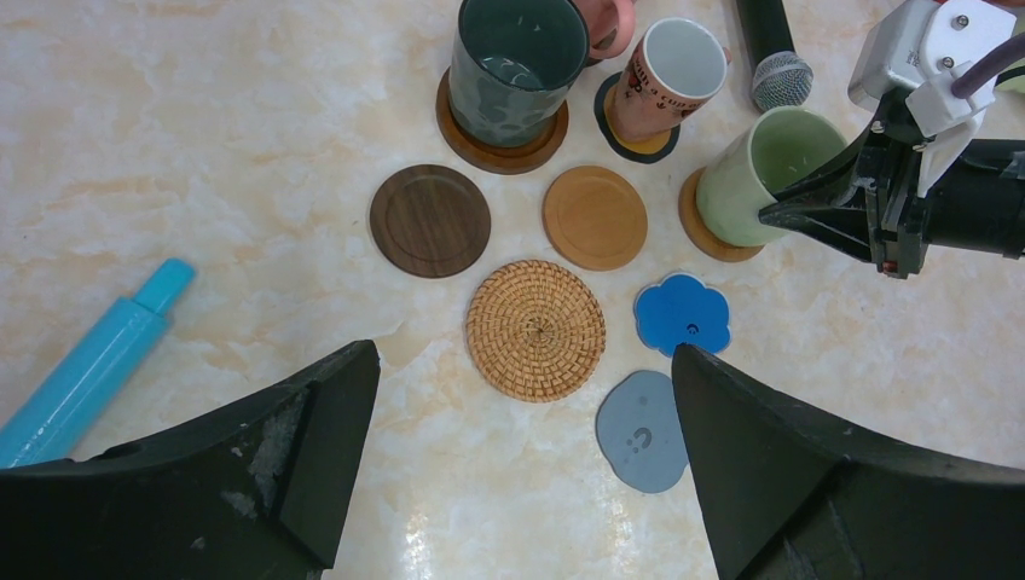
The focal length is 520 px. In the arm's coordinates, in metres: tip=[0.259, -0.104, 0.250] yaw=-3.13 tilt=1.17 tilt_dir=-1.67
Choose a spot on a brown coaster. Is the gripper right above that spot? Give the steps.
Brown coaster: pixel (536, 320)
Where the gripper would land: (441, 407)
Gap right in the image: about 0.068 m
Gap up in the image: about 0.065 m
Image right, in the arm's axes = (cos(yaw), sin(yaw)) = (cos(-3.13), sin(-3.13)) = (-1.000, -0.012)
Image up, in the arm's axes = (-sin(yaw), cos(yaw)) = (0.012, -1.000)
Move = gap right * image right + gap up * image up = 0.068 * (-1.000, -0.012) + 0.065 * (0.012, -1.000) = (-0.067, -0.066) m
New position = tip + move = (0.259, -0.104) + (-0.067, -0.066) = (0.192, -0.170) m
Distance to move = sqrt((-0.067)^2 + (-0.066)^2) = 0.094 m
Lined up (within 0.02 m)? 0.094 >= 0.02, so no
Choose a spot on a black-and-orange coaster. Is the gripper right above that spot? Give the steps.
Black-and-orange coaster: pixel (646, 151)
Where the gripper would land: (441, 407)
Gap right in the image: about 0.169 m
Gap up in the image: about 0.222 m
Image right, in the arm's axes = (cos(yaw), sin(yaw)) = (cos(-3.13), sin(-3.13)) = (-1.000, -0.012)
Image up, in the arm's axes = (-sin(yaw), cos(yaw)) = (0.012, -1.000)
Move = gap right * image right + gap up * image up = 0.169 * (-1.000, -0.012) + 0.222 * (0.012, -1.000) = (-0.166, -0.224) m
New position = tip + move = (0.259, -0.104) + (-0.166, -0.224) = (0.093, -0.328) m
Distance to move = sqrt((-0.166)^2 + (-0.224)^2) = 0.279 m
Lined up (within 0.02 m)? 0.279 >= 0.02, so no
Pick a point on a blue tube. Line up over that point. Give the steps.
Blue tube: pixel (47, 425)
Where the gripper would land: (441, 407)
Gap right in the image: about -0.218 m
Gap up in the image: about -0.015 m
Image right, in the arm's axes = (cos(yaw), sin(yaw)) = (cos(-3.13), sin(-3.13)) = (-1.000, -0.012)
Image up, in the arm's axes = (-sin(yaw), cos(yaw)) = (0.012, -1.000)
Move = gap right * image right + gap up * image up = -0.218 * (-1.000, -0.012) + (-0.015) * (0.012, -1.000) = (0.218, 0.018) m
New position = tip + move = (0.259, -0.104) + (0.218, 0.018) = (0.477, -0.086) m
Distance to move = sqrt(0.218^2 + 0.018^2) = 0.219 m
Already lined up (within 0.02 m)? 0.219 >= 0.02, so no
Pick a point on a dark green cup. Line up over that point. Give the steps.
Dark green cup: pixel (521, 36)
Where the gripper would land: (441, 407)
Gap right in the image: about 0.041 m
Gap up in the image: about 0.269 m
Image right, in the arm's axes = (cos(yaw), sin(yaw)) = (cos(-3.13), sin(-3.13)) = (-1.000, -0.012)
Image up, in the arm's axes = (-sin(yaw), cos(yaw)) = (0.012, -1.000)
Move = gap right * image right + gap up * image up = 0.041 * (-1.000, -0.012) + 0.269 * (0.012, -1.000) = (-0.038, -0.269) m
New position = tip + move = (0.259, -0.104) + (-0.038, -0.269) = (0.221, -0.373) m
Distance to move = sqrt((-0.038)^2 + (-0.269)^2) = 0.272 m
Already lined up (within 0.02 m)? 0.272 >= 0.02, so no
